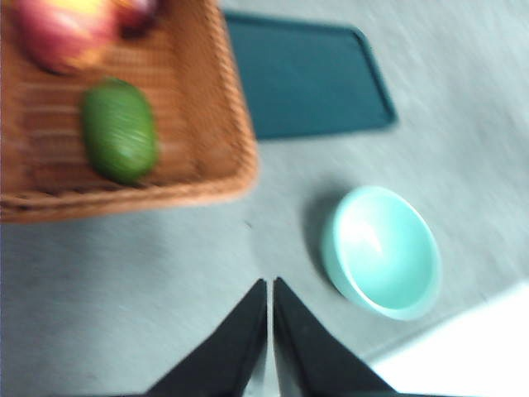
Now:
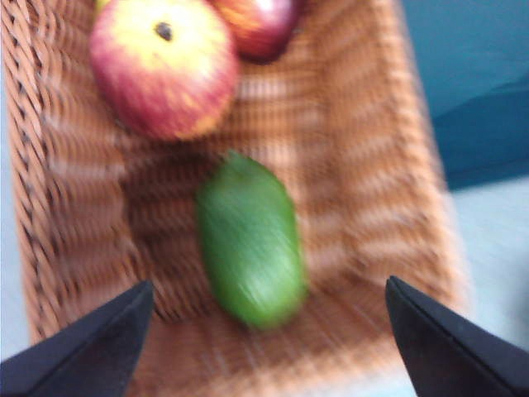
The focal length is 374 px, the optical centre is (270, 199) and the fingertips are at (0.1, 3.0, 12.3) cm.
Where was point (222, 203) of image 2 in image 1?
[102, 95]
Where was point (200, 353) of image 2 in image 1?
[78, 181]
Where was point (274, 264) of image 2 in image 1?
[134, 131]
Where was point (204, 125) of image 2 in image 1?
[90, 55]
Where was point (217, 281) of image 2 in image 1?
[92, 139]
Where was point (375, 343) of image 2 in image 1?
[203, 184]
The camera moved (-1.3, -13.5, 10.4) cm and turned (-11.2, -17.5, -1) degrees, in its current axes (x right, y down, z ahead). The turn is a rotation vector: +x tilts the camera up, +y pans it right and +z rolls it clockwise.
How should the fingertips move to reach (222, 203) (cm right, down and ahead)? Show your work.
Match in image 1: (102, 95)
Lens distortion: small
Without the rotation = (102, 95) rotated by (11.2, 17.5, 1) degrees = (222, 21)
Parallax in y = 21 - 203 = -182 px
Pixels from centre = 21 - 199 = -178 px
Depth = (focal length * move down - pixels from centre * move ahead) / parallax = (374 * (-13.5) - (-178) * 10.4) / (-182) = (-5049 - (-1851.2)) / (-182) = -3197.8 / (-182) = 17.6 cm
Right of the camera = (x - centre x) * depth / focal length = (222 - 270) * 17.6 / 374 = -2.3 cm
Down from the camera = (y - centre y) * depth / focal length = (203 - 199) * 17.6 / 374 = 0.2 cm
From the fingertips = (right, down, depth) - fingertips = (-2.3, 0.2, 17.6) - (0.1, 3.0, 12.3) = (-2.4, -2.8, 5.3) cm
Between the fingers? no
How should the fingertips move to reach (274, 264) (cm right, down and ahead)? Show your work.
Match in image 1: (134, 131)
Lens distortion: small
Without the rotation = (134, 131) rotated by (11.2, 17.5, 1) degrees = (252, 57)
Parallax in y = 57 - 264 = -207 px
Pixels from centre = 57 - 199 = -142 px
Depth = (focal length * move down - pixels from centre * move ahead) / parallax = (374 * (-13.5) - (-142) * 10.4) / (-207) = (-5049 - (-1476.8)) / (-207) = -3572.2 / (-207) = 17.3 cm
Right of the camera = (x - centre x) * depth / focal length = (274 - 270) * 17.3 / 374 = 0.2 cm
Down from the camera = (y - centre y) * depth / focal length = (264 - 199) * 17.3 / 374 = 3.0 cm
From the fingertips = (right, down, depth) - fingertips = (0.2, 3.0, 17.3) - (0.1, 3.0, 12.3) = (0.1, 0.0, 5.0) cm
Between the fingers? no
